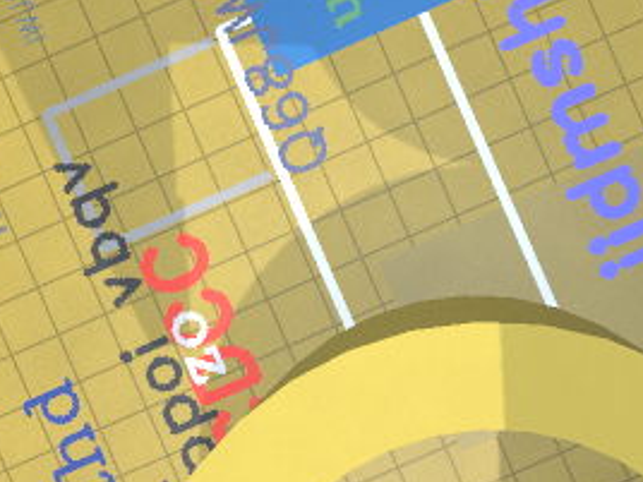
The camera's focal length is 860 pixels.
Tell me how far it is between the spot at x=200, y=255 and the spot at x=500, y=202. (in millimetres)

roughly 60 millimetres

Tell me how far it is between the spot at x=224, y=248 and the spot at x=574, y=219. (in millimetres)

roughly 69 millimetres

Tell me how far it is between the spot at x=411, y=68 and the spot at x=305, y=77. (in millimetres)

roughly 21 millimetres

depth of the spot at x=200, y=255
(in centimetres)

roughly 17.4 centimetres

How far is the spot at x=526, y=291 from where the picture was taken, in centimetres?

roughly 16.5 centimetres

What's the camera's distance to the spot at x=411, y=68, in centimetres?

roughly 16.8 centimetres

